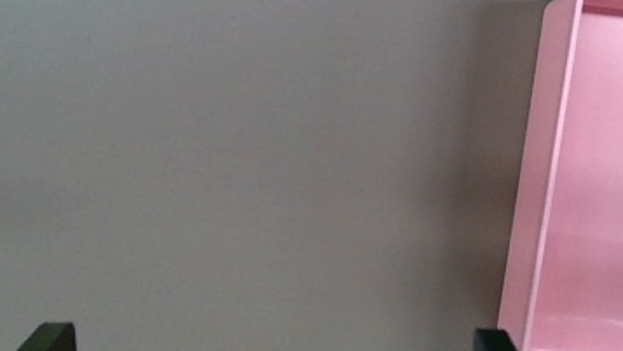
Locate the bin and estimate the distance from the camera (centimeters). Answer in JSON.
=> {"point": [543, 201], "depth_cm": 47.0}
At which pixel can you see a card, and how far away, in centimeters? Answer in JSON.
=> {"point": null, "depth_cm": null}
